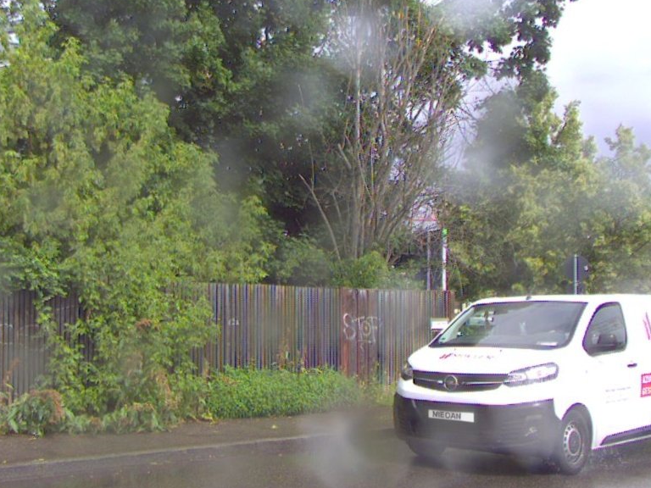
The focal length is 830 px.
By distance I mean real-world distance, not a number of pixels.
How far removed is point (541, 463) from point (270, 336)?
578cm

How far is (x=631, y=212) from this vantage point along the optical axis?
33.8 m

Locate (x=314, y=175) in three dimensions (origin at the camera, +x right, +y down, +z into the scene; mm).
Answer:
(-282, -1419, 18624)

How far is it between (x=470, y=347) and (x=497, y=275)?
36079 mm

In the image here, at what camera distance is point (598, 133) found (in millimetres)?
36661

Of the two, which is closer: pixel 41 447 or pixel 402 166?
pixel 41 447

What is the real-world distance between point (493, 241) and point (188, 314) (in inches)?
1293

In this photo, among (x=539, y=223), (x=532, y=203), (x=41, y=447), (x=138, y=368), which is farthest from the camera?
(x=532, y=203)

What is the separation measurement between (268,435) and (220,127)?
10.5 m

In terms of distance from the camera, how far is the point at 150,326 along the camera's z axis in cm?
1145

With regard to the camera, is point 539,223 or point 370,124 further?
point 539,223

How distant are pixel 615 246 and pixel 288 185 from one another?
20.8 m

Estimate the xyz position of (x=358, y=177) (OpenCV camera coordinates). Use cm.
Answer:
(57, -126, 1718)

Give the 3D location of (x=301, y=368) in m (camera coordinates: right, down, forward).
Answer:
(-0.42, 2.01, 14.23)

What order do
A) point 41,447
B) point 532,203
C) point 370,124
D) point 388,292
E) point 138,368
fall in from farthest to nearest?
1. point 532,203
2. point 370,124
3. point 388,292
4. point 138,368
5. point 41,447

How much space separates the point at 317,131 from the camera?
667 inches

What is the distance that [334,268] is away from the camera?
1689cm

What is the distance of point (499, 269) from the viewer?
1768 inches

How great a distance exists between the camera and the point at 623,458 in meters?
10.0

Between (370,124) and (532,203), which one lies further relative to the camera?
(532,203)

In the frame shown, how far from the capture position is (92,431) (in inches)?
397

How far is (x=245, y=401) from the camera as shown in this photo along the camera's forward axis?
497 inches

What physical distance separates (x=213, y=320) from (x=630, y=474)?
530cm
